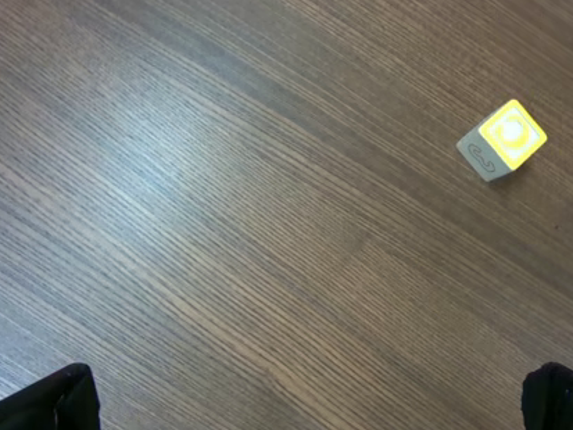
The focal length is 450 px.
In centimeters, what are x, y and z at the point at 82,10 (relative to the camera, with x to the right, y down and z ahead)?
(-11.7, -11.8, 27.2)

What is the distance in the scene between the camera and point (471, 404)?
0.244 meters

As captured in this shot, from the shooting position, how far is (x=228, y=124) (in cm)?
26.4

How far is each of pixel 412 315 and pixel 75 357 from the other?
0.183 m

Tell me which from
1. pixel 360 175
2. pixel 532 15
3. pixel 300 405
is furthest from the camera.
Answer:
pixel 532 15

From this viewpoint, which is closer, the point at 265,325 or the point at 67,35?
the point at 265,325

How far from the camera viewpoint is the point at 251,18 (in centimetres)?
27.5

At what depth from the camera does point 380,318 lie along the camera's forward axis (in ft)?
0.819

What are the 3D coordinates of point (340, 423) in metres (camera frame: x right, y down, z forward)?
(0.030, 0.114, 0.240)

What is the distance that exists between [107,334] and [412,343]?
16.6 centimetres

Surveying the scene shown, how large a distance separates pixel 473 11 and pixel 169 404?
29.6cm

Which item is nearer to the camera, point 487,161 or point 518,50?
point 487,161

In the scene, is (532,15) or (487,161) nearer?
(487,161)

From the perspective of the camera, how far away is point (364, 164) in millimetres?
263

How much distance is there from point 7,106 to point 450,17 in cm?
26.6

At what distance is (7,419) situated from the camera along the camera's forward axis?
72mm

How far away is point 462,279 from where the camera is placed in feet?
0.835

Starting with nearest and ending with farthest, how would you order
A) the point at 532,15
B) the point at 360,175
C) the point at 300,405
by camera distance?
1. the point at 300,405
2. the point at 360,175
3. the point at 532,15

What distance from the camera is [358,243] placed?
0.256m

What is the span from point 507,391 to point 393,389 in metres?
0.067

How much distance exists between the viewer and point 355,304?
25.0 centimetres

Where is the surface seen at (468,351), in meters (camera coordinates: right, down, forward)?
(0.104, 0.078, 0.248)

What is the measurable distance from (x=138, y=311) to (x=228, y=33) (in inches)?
6.60
